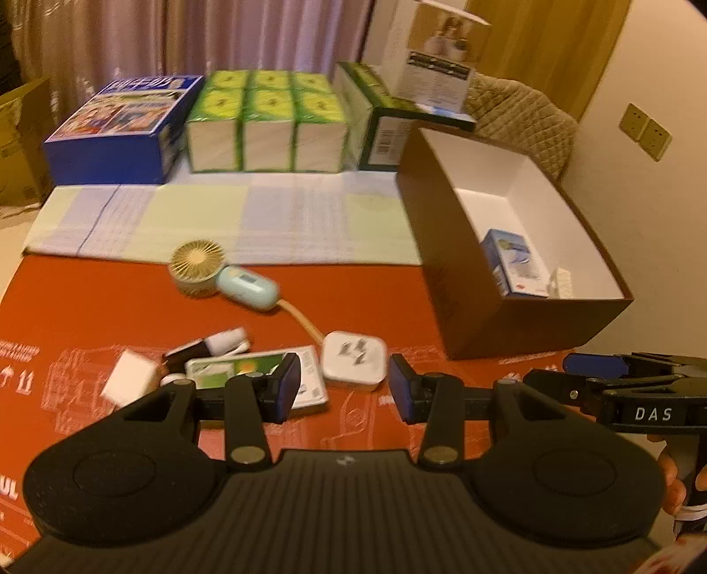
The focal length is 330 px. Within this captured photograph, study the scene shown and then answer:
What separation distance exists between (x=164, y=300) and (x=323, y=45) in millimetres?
1383

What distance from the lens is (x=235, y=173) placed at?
48.4 cm

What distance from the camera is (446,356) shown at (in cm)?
35.0

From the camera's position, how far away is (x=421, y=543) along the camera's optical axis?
0.038m

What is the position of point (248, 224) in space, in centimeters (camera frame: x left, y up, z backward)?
(12.7, 7.3, -41.8)

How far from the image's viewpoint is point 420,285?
1.351ft

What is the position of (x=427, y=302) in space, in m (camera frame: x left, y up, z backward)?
(-0.101, -0.026, -0.396)

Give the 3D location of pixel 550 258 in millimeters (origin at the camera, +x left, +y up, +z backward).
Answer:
(-341, 38, -472)

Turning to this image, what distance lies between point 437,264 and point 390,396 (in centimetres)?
16.6

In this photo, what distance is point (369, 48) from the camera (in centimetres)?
119.0

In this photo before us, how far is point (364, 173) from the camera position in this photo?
548 mm

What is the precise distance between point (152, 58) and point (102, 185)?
1170mm

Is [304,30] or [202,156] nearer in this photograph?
[202,156]

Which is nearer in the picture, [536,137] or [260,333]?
[260,333]

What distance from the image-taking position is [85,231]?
0.350 metres

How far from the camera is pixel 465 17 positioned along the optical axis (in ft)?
1.205

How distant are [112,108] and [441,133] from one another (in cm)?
56.0

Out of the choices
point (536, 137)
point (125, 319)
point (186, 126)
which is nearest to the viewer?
point (125, 319)

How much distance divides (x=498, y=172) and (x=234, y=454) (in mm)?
624

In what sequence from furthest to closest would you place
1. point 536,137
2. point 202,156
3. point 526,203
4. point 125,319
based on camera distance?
point 536,137, point 526,203, point 202,156, point 125,319

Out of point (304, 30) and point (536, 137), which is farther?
point (304, 30)

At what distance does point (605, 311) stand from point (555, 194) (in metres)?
0.237

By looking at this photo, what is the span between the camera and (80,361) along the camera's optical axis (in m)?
0.254
